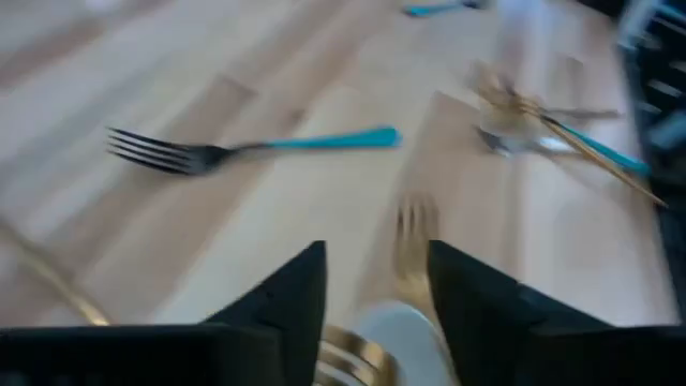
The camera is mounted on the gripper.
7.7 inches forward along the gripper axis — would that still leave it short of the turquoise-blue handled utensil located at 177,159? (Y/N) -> N
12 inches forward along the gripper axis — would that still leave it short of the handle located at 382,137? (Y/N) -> N
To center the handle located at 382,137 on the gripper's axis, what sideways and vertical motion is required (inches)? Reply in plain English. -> Move 0.8 inches to the right and 0.1 inches up to align with the handle located at 382,137.
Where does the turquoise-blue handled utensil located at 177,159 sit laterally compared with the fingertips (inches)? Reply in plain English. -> About 4.9 inches to the left.
